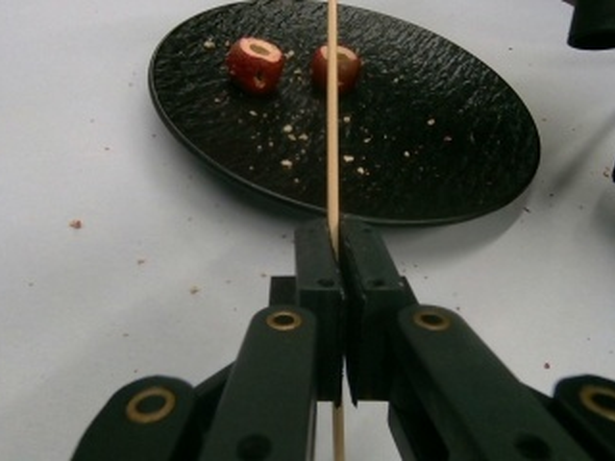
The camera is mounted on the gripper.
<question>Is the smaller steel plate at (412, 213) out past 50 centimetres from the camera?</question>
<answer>not found</answer>
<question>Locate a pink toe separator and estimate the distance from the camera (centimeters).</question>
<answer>no pink toe separator visible</answer>
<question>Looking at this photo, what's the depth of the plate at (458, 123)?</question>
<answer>approximately 24.0 centimetres</answer>
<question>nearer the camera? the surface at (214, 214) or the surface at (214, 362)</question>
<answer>the surface at (214, 362)</answer>
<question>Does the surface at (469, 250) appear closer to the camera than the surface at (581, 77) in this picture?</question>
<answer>yes</answer>
